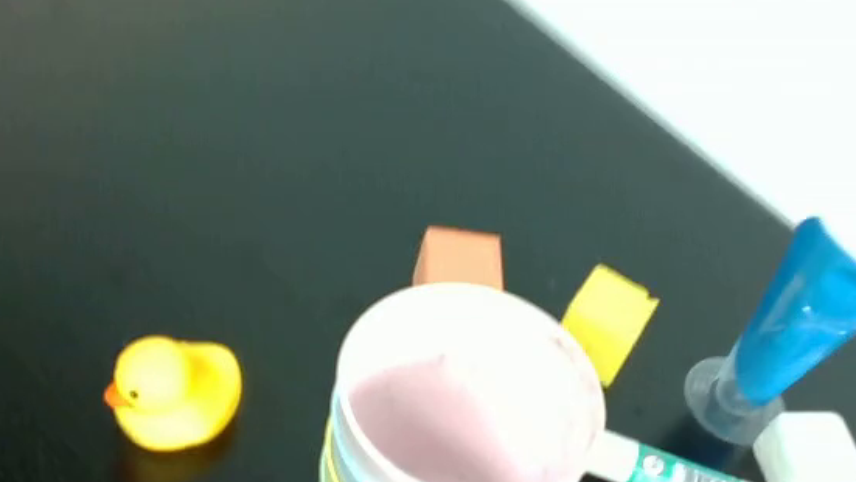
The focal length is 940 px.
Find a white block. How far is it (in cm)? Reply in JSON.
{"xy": [808, 456], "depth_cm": 42.8}
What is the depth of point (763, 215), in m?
0.564
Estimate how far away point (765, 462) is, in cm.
44.2
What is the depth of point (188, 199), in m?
0.466
